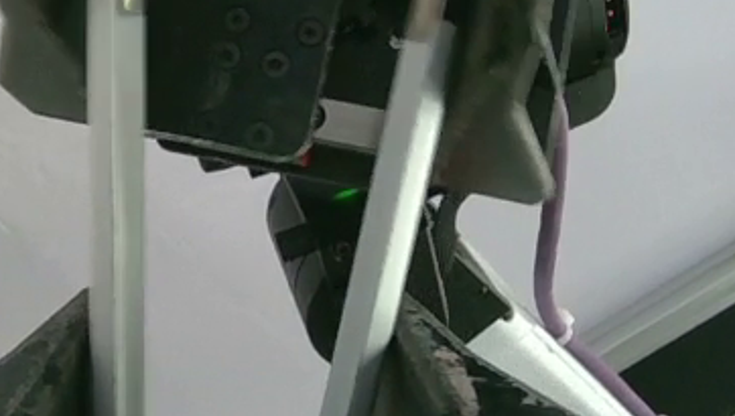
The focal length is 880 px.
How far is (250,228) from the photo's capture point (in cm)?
67.1

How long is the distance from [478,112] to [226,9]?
0.059 metres

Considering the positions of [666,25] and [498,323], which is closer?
[498,323]

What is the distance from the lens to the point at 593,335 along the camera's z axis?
2.610 ft

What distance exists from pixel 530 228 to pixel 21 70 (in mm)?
618

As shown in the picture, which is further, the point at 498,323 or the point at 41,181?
the point at 41,181

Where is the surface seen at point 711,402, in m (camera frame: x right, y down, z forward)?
(0.340, 0.195, 0.932)

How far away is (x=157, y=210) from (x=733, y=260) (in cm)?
48.7

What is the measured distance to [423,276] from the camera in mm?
282

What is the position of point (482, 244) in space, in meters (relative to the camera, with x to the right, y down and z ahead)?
(0.089, 0.029, 0.720)

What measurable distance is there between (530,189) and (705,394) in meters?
0.852

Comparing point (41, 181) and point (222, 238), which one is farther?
point (222, 238)

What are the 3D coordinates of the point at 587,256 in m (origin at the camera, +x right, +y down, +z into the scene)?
(0.179, 0.040, 0.757)

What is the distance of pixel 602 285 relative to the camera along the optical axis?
2.537ft

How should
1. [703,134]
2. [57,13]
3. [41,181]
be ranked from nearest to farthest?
[57,13] < [41,181] < [703,134]

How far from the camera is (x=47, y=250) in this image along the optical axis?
638mm

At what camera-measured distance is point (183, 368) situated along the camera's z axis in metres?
0.711

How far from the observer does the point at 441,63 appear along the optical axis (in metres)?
0.121

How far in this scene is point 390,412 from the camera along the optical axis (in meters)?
0.130

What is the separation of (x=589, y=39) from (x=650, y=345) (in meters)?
0.578

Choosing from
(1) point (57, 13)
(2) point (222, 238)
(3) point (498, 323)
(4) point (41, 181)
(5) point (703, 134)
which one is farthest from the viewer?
(5) point (703, 134)

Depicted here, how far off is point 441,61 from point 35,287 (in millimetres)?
596

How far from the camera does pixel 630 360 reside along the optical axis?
79.6cm
